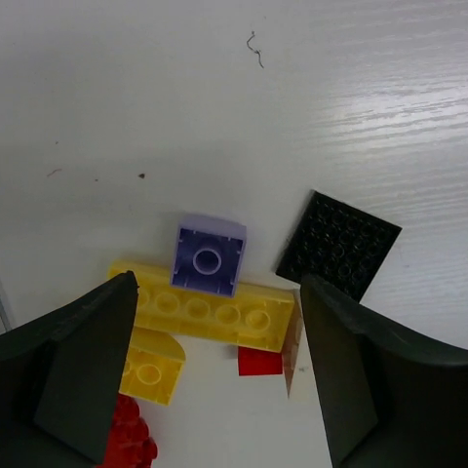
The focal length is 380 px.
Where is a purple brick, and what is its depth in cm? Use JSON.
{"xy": [210, 243], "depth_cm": 17.8}
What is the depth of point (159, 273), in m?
0.195
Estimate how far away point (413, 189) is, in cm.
18.6
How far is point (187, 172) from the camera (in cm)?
18.7
